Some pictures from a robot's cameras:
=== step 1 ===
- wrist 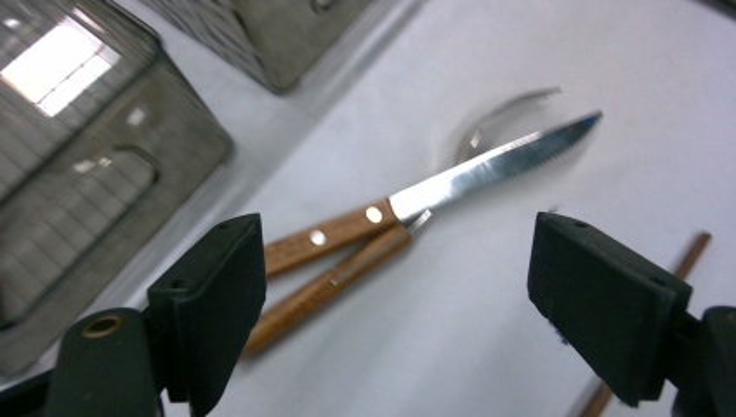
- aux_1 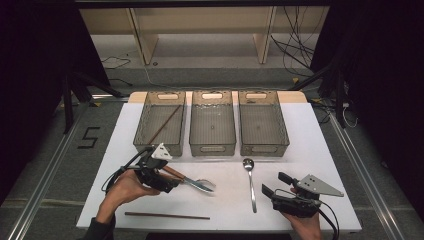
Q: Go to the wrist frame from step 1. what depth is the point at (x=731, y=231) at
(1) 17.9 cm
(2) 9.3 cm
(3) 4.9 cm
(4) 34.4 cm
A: (1) 17.9 cm
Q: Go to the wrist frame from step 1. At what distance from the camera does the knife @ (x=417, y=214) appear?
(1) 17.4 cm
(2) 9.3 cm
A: (1) 17.4 cm
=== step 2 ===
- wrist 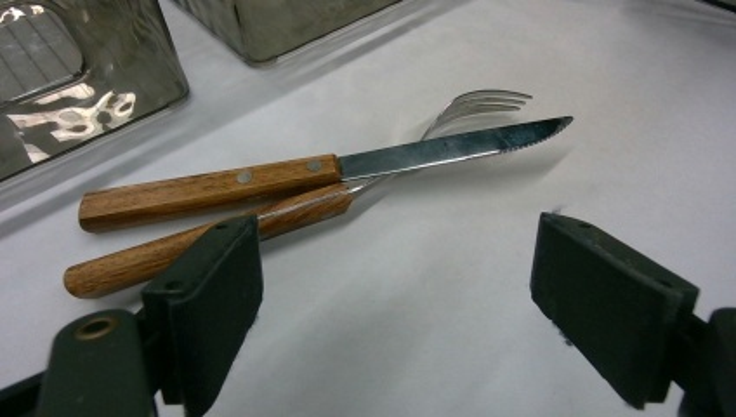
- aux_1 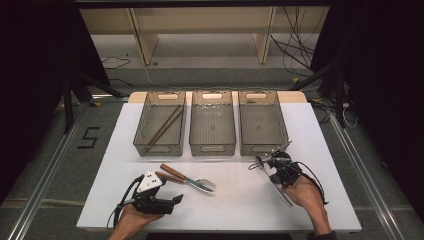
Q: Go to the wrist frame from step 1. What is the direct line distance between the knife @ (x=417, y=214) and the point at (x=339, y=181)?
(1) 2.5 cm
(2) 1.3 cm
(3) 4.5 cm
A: (3) 4.5 cm
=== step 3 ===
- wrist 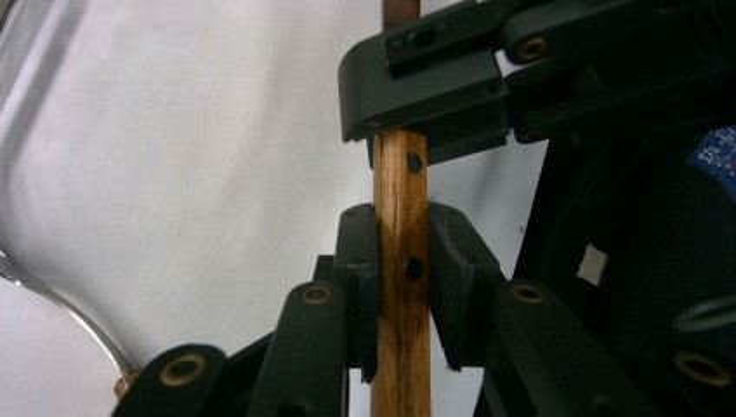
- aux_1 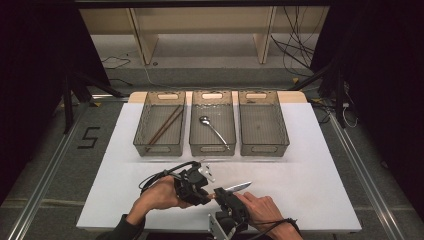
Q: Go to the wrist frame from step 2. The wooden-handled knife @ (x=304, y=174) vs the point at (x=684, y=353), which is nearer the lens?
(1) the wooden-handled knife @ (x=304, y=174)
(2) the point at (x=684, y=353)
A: (2) the point at (x=684, y=353)
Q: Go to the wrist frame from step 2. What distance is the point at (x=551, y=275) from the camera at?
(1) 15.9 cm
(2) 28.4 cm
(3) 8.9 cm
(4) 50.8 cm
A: (3) 8.9 cm
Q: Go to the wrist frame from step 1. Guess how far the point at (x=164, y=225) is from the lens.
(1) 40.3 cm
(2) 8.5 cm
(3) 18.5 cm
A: (3) 18.5 cm
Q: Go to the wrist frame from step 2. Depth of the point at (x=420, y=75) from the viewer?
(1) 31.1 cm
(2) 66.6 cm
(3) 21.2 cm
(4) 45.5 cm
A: (3) 21.2 cm
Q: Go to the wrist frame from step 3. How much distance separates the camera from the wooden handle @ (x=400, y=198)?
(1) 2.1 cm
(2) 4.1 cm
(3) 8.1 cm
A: (3) 8.1 cm
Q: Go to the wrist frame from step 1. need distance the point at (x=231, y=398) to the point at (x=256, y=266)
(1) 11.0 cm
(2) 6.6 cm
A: (1) 11.0 cm
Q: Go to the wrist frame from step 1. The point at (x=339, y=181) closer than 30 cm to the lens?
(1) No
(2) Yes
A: (2) Yes
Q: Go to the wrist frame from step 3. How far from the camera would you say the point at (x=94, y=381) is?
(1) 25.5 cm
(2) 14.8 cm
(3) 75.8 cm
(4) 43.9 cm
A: (2) 14.8 cm
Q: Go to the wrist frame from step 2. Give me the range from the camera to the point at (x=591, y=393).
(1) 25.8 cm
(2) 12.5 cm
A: (2) 12.5 cm
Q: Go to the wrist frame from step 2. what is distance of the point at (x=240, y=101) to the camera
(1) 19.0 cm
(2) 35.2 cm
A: (1) 19.0 cm
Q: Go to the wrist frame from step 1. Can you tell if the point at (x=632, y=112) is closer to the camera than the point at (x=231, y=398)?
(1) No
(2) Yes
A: (1) No
